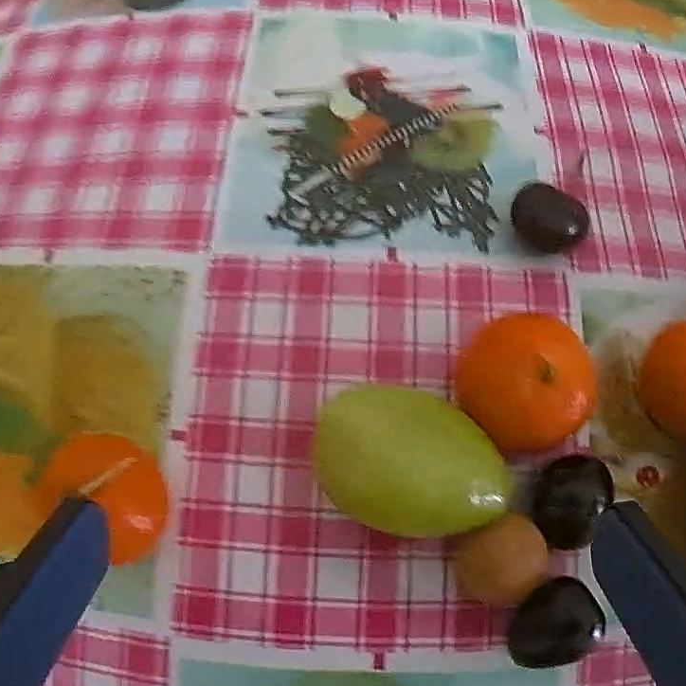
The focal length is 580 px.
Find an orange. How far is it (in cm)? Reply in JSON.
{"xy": [527, 384], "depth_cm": 14.9}
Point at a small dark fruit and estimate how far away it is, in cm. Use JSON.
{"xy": [559, 623], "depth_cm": 13.5}
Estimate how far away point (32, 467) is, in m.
0.170
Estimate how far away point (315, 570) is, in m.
0.161
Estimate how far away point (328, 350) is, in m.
0.186
